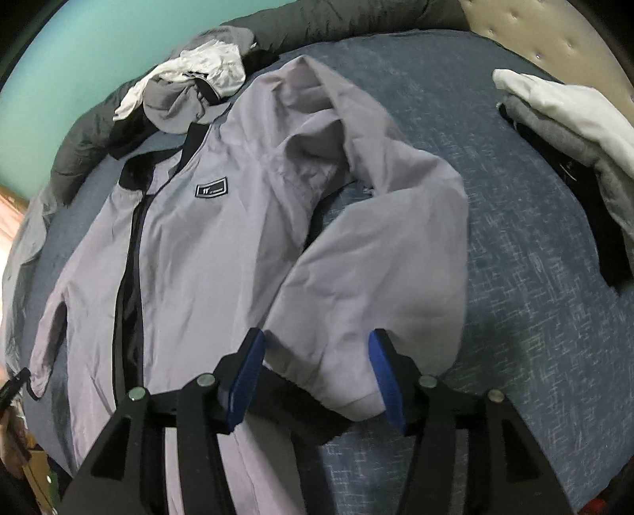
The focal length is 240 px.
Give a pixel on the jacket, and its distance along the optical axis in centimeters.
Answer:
[206,246], 23.6 centimeters

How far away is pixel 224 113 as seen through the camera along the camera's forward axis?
1.323 ft

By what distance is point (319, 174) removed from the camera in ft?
0.692

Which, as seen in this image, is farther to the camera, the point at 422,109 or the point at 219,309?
the point at 422,109

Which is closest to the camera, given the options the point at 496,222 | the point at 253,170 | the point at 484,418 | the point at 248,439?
the point at 484,418

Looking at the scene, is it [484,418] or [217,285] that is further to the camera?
[217,285]

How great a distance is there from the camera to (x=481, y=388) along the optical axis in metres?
0.129

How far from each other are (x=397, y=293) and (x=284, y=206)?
0.118 metres

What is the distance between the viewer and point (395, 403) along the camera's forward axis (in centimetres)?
7.3

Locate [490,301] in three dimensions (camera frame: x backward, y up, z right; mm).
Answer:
(-150, -23, 130)

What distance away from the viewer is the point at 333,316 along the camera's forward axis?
0.131 m

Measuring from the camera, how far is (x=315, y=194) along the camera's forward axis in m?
0.214

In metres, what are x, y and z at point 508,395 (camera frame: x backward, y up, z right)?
(-0.119, -0.090, 0.138)

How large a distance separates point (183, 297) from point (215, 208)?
10.7cm

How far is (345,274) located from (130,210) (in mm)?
396

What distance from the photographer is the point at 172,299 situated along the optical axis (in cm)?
22.7

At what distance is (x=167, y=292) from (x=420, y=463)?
0.892 ft

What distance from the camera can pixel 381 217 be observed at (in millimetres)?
133
